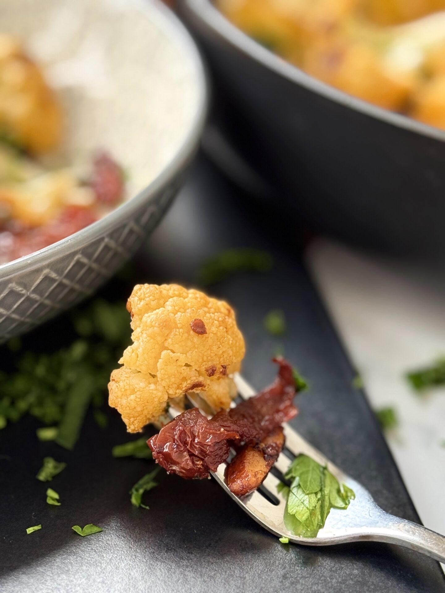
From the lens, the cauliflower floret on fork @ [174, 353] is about 25.1 cm away.
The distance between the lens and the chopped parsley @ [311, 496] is 26.3 cm.
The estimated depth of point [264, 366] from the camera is 32.5 cm.
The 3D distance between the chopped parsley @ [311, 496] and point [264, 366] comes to 7.2 cm.
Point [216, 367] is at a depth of 25.6 cm.
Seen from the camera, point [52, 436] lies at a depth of 28.6 cm.
